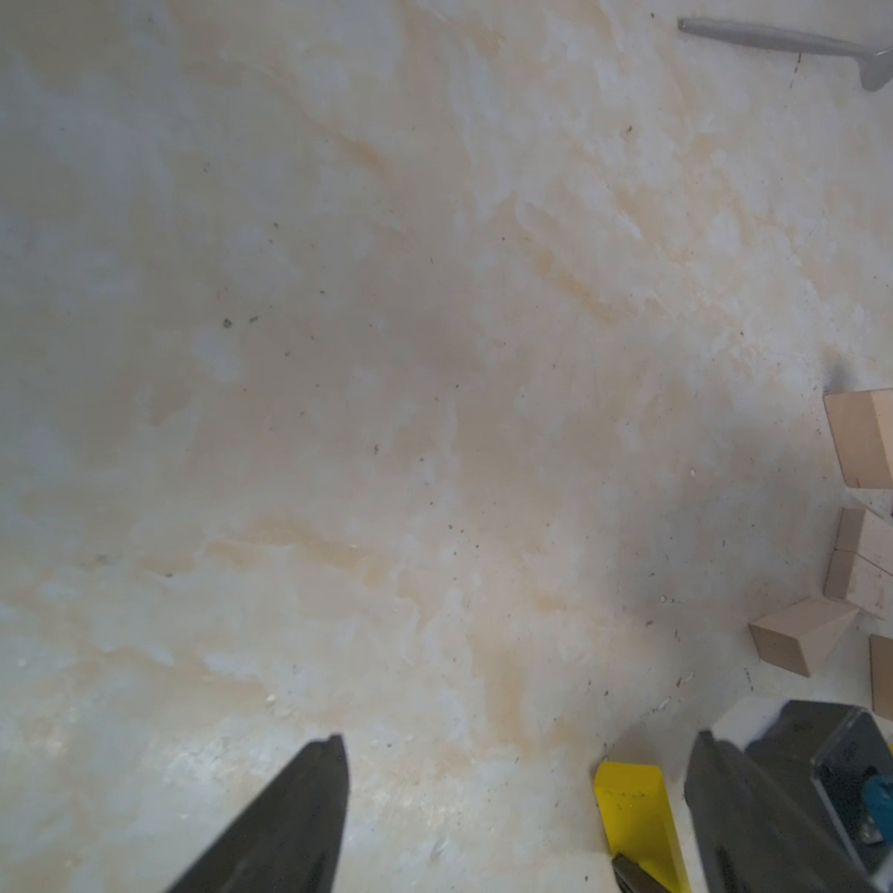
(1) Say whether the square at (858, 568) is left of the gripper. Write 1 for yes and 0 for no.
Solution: 0
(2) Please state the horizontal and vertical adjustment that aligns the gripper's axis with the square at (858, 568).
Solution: right by 23.0 cm; down by 11.1 cm
